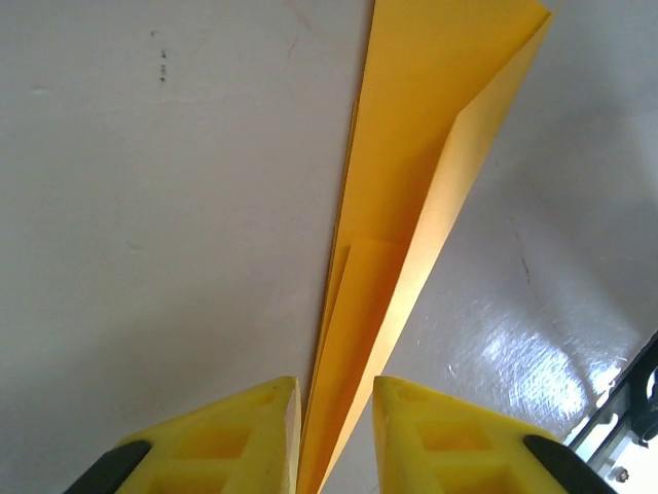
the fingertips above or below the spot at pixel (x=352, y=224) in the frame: below
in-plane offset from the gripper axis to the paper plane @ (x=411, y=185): 0.025 metres right and 0.032 metres up
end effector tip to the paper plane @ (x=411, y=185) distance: 0.072 metres
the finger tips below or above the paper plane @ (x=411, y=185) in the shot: below
